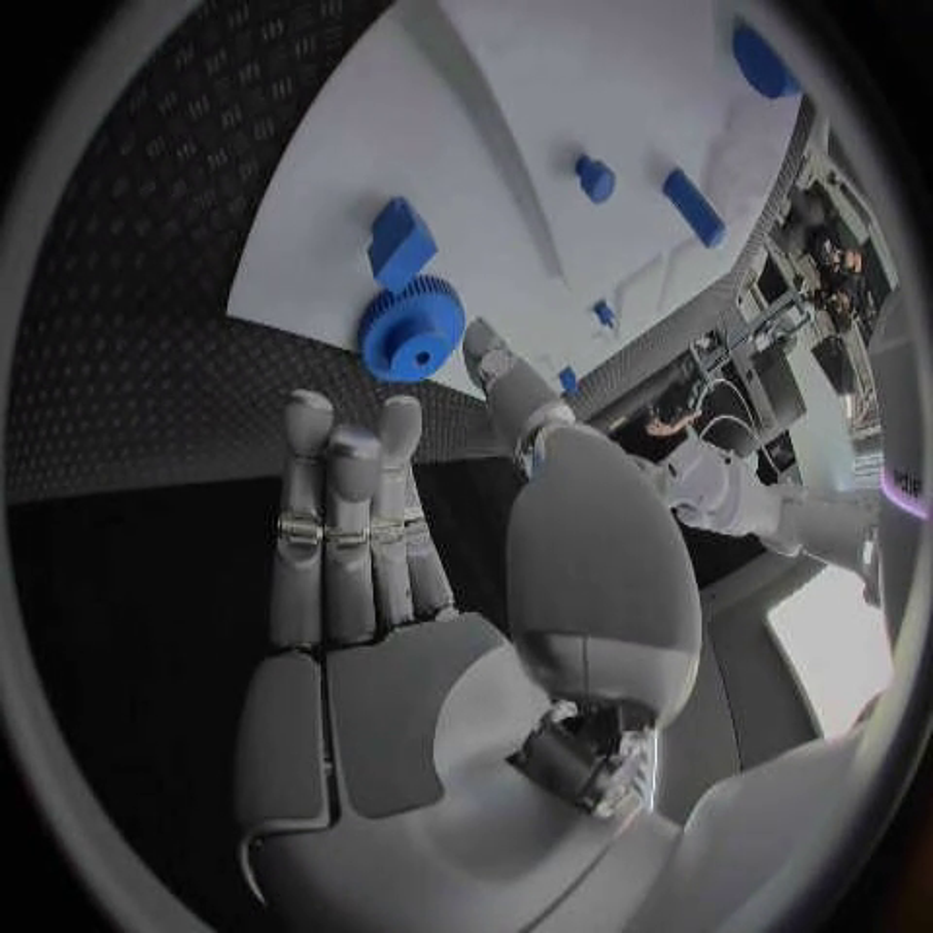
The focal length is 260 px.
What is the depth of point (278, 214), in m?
0.063
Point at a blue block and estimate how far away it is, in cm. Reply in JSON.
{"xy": [399, 240], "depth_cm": 7.3}
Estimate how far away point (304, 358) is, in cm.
13.2
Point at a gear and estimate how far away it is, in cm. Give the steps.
Location: (409, 333)
Edges: (369, 371), (452, 289)
Size in the image = √((452 − 369)² + (371 − 289)²) = 117 px
Actual size ≈ 5.8 cm
Depth = focal length × actual size / size in the image = 260 × 5.8 / 117 = 12.9 cm
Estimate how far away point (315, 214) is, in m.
0.070
